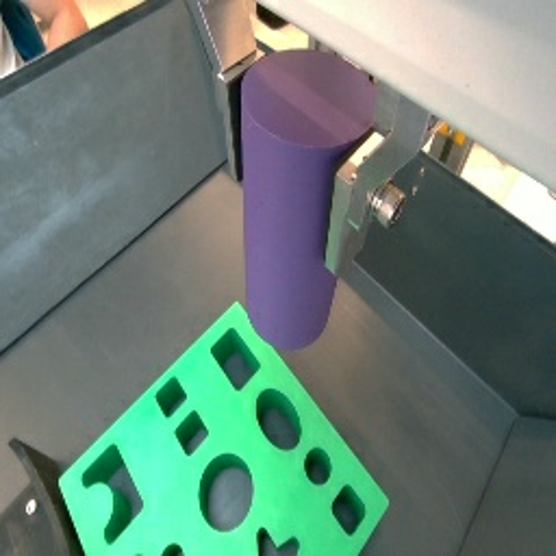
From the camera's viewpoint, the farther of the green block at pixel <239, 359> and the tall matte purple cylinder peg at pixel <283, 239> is the green block.
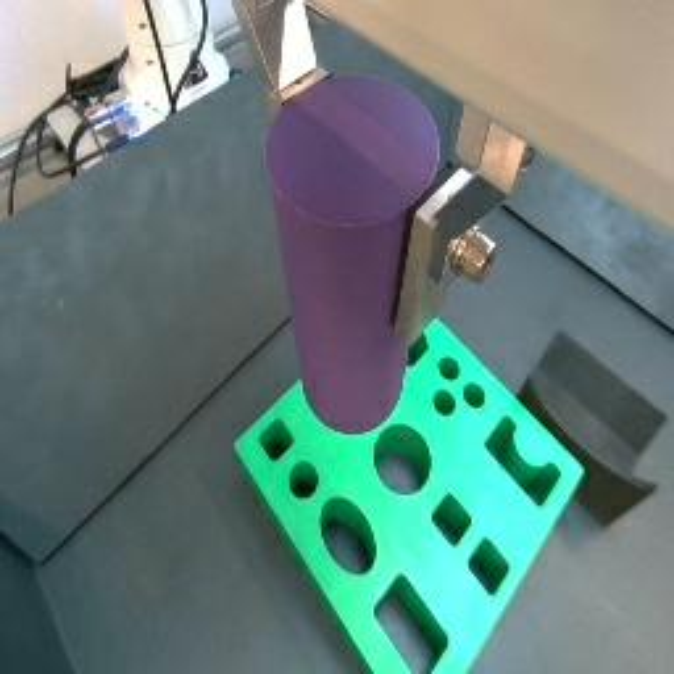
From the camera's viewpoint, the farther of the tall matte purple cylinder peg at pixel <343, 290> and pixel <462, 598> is pixel <462, 598>.
